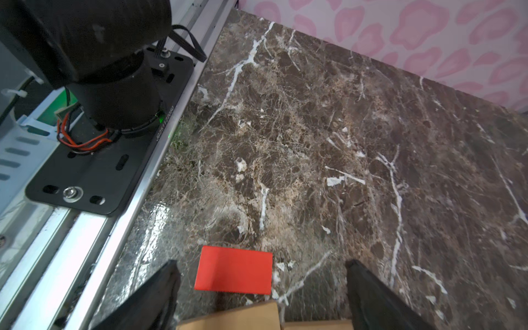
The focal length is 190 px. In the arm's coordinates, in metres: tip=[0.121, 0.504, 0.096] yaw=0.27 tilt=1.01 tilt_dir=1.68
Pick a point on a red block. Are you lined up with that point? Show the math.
Red block: pixel (234, 269)
Spot straight below the gripper: (242, 274)
Offset right in the picture ≈ -0.007 m
Offset up in the picture ≈ 0.003 m
Picture right, in the arm's axes = (cos(yaw), sin(yaw)) = (cos(0.27), sin(0.27)) = (0.964, 0.267)
Picture up, in the arm's axes = (-sin(yaw), cos(yaw)) = (-0.267, 0.964)
Move = offset right × picture right + offset up × picture up = -0.007 × (0.964, 0.267) + 0.003 × (-0.267, 0.964) = (-0.008, 0.001) m
New position = tip + move = (0.121, 0.504) + (-0.008, 0.001) = (0.113, 0.505) m
Length of the move = √((-0.008)² + 0.001²) = 0.008 m
Lined up (within 0.02 m)? 0.008 < 0.02, so yes
